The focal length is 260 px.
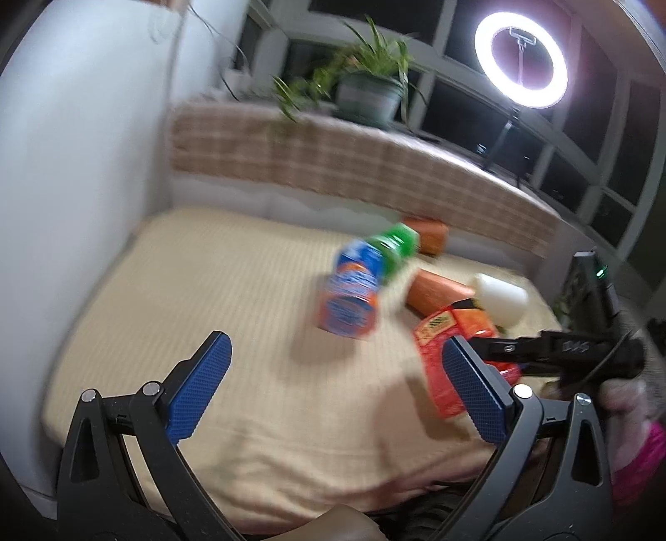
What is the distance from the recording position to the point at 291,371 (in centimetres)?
23.6

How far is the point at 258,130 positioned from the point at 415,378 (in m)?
0.44

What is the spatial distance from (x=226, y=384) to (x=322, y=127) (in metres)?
0.40

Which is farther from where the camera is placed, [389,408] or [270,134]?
[270,134]

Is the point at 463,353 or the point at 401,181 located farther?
the point at 401,181

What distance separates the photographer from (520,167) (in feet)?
3.85

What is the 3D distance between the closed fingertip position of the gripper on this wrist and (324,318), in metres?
0.15

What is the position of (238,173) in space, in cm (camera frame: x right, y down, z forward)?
(-17.8, -16.6, 43.4)

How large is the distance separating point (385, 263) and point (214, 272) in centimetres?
23.6

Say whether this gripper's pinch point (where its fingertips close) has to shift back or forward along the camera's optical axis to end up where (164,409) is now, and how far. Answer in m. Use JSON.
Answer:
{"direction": "back", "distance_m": 0.073}

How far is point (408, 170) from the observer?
0.44 metres

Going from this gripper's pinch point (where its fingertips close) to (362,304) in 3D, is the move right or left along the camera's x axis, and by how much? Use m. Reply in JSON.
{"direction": "right", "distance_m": 0.028}

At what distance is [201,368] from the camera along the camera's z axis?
81mm

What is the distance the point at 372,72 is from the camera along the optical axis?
16.17 inches

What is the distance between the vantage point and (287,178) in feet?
1.46

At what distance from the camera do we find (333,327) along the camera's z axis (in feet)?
0.94

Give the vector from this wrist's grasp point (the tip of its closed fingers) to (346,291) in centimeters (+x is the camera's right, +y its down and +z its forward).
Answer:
(1.2, -0.6, 12.8)

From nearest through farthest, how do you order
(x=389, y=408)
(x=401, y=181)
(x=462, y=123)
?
(x=389, y=408)
(x=401, y=181)
(x=462, y=123)

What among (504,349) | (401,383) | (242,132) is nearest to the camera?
(504,349)

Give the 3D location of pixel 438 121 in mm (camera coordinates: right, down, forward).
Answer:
(511, -691, 1044)

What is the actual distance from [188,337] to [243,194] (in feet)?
1.03

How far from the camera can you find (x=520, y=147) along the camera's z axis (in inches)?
43.25

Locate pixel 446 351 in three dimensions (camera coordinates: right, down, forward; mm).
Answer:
(49, 39, 101)

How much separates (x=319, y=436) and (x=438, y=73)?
133.9 centimetres

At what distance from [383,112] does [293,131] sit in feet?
0.70

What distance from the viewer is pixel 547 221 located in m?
0.49

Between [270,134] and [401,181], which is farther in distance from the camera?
[401,181]
